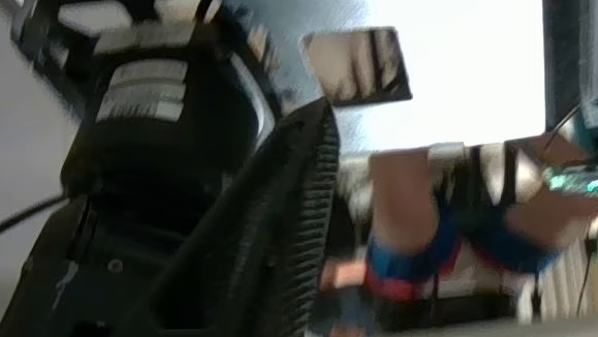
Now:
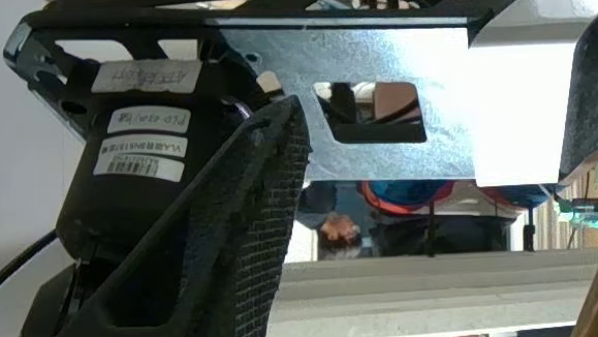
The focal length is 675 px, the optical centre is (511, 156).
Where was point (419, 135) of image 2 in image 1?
[405, 92]
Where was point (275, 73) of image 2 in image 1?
[265, 27]
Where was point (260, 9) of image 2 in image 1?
out of view
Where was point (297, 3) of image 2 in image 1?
out of view
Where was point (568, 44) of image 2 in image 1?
out of view
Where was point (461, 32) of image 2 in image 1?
out of view
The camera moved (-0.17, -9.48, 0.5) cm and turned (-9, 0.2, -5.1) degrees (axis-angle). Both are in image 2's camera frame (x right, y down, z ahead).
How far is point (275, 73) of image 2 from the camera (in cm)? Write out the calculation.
Same point in image 1: (265, 27)
Lens distortion: small
Without the rotation = (265, 27) rotated by (9, -0.2, 5.1) degrees = (269, -110)
Parallax in y = -110 - 73 = -183 px
Pixels from centre = -110 - 156 = -266 px
Depth = (focal length * move down - pixels from centre * move ahead) / parallax = (675 * (-9.48) - (-266) * 0.5) / (-183) = (-6399 - (-133)) / (-183) = -6266 / (-183) = 34.2 cm
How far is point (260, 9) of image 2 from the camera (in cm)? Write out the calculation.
Same point in image 1: out of view, so can't triangulate
Depth: about 32.1 cm
